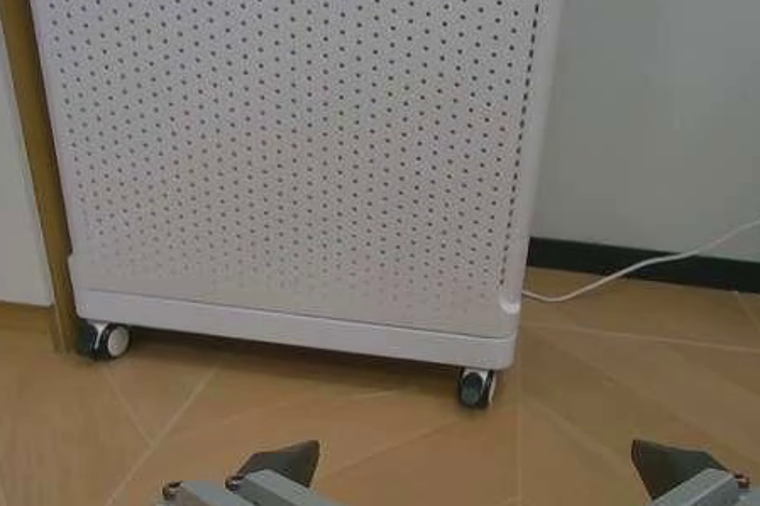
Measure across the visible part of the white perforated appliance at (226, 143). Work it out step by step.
True size ≈ 54.2 cm
Edges: (56, 143), (539, 143)
Apparent size = 539 − 56 = 483 px
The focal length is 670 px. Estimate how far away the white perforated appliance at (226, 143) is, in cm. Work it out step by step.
Depth = focal length × true size ÷ apparent size = 670 × 54.2 ÷ 483 = 75.2 cm
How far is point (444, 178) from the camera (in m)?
0.718
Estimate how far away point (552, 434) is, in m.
0.804
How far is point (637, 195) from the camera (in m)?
1.192
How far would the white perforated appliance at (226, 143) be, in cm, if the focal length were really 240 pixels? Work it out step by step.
Depth = focal length × true size ÷ apparent size = 240 × 54.2 ÷ 483 = 26.9 cm
